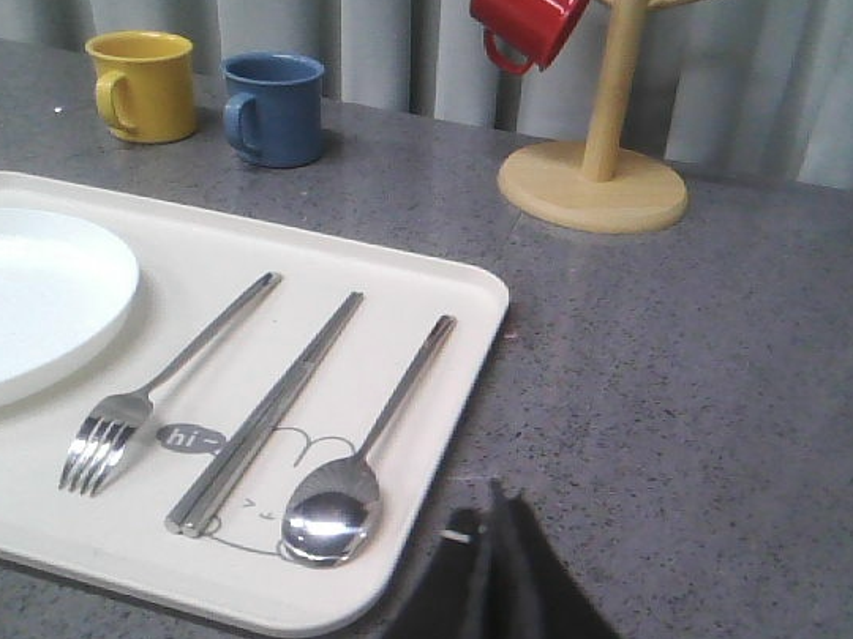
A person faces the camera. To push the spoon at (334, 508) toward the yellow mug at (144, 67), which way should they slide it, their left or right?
Right
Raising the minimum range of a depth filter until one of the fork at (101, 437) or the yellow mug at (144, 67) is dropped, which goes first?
The fork
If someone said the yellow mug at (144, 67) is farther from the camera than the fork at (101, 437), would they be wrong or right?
Right
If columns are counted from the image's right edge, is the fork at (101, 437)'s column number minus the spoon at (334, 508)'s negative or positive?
Positive
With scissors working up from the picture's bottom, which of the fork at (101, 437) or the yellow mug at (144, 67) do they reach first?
The fork
